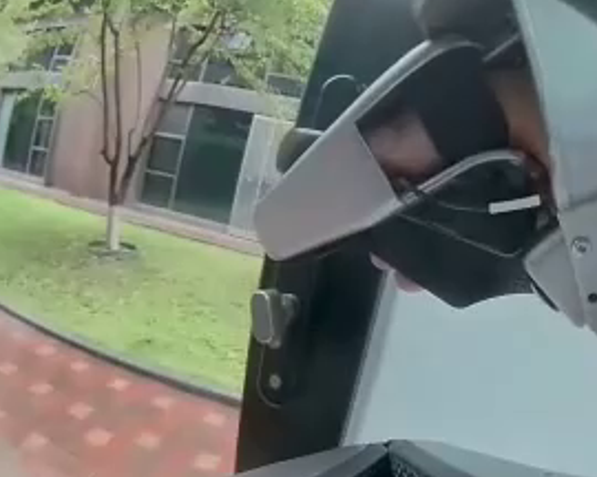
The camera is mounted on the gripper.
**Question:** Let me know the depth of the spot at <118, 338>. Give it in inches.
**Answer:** roughly 83.1 in

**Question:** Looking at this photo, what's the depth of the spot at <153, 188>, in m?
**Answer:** roughly 7.398 m

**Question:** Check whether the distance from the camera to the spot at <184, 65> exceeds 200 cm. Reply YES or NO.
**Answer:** YES

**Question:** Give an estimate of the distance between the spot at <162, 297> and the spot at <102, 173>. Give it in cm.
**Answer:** roughly 365.5 cm

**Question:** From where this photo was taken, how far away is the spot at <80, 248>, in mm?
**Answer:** roughly 3705 mm

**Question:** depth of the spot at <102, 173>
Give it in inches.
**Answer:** roughly 215.9 in

